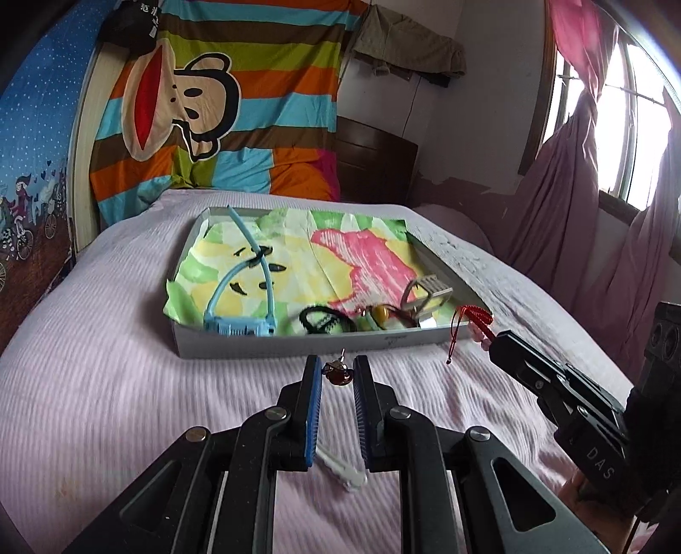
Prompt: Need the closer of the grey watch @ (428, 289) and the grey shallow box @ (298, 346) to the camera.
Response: The grey shallow box.

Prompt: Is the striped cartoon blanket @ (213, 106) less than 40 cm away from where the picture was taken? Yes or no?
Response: No.

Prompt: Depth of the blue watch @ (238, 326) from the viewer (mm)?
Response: Approx. 175 mm.

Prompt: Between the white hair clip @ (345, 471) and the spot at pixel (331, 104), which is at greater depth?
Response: The spot at pixel (331, 104).

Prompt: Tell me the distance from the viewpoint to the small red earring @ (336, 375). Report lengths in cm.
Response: Approx. 11.1 cm.

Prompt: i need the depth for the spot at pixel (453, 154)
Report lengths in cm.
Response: Approx. 134.6 cm.

